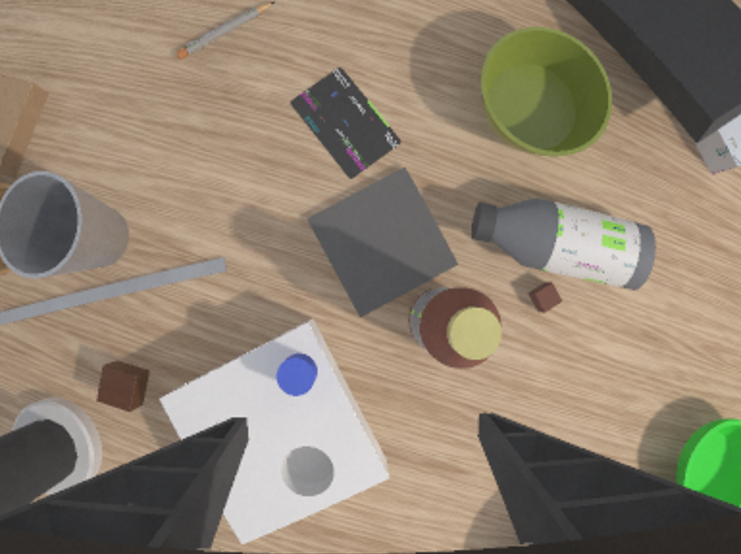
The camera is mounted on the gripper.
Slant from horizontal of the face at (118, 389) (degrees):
0
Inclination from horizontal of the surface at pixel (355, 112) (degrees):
0
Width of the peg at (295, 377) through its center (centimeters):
3
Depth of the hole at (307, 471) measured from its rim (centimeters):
3
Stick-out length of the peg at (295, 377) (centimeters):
3
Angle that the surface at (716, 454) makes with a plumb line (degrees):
90
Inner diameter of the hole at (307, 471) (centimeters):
4
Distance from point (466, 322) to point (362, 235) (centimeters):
16
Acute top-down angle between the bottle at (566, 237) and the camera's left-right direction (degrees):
10
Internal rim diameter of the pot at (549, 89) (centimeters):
10
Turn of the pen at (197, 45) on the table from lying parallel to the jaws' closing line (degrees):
29
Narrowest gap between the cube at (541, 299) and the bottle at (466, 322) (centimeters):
5
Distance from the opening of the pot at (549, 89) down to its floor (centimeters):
5
